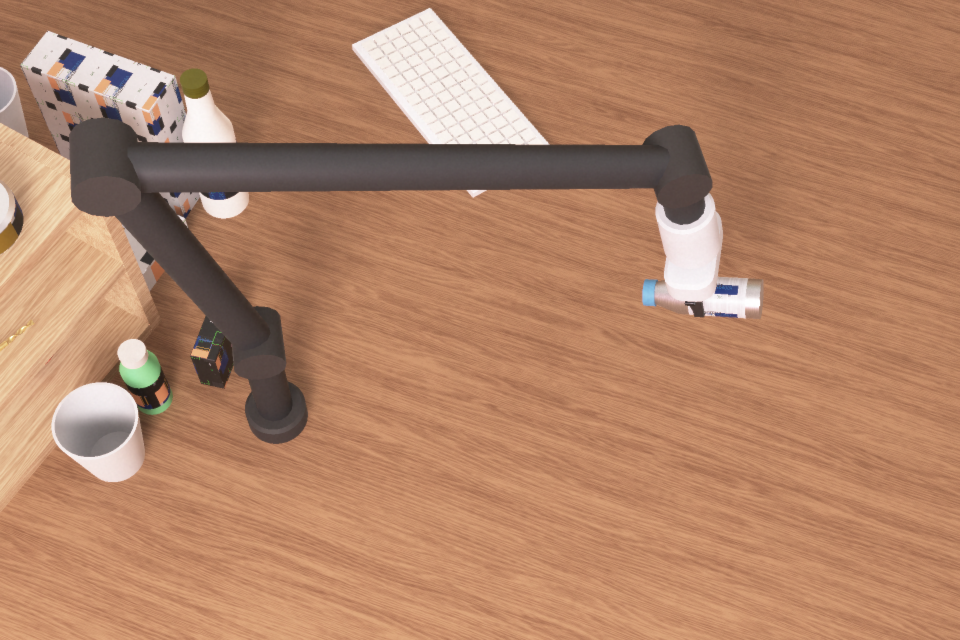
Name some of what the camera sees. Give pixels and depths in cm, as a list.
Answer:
- keyboard (443,86): 158.3 cm
- bottle (720,304): 126.8 cm

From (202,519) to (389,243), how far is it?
416 mm

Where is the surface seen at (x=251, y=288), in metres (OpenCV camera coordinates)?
(-0.282, -0.039, 1.436)

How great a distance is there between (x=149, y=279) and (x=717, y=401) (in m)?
0.70

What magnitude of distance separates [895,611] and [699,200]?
0.53 meters

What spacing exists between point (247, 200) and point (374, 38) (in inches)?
12.21

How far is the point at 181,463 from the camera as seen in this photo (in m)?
1.32

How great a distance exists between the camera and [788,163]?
1.56 meters

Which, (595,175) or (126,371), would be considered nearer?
(595,175)

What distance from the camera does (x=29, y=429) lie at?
131.6cm

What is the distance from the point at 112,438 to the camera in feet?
4.36

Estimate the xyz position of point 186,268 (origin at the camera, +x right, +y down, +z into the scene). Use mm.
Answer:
(-256, -45, 1018)

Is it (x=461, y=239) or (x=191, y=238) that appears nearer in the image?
(x=191, y=238)

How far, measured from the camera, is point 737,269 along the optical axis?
1.47m

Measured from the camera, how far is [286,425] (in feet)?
4.30

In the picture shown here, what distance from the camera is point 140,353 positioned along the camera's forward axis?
1.26 m

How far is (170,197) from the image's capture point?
56.92 inches

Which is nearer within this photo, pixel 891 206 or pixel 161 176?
pixel 161 176
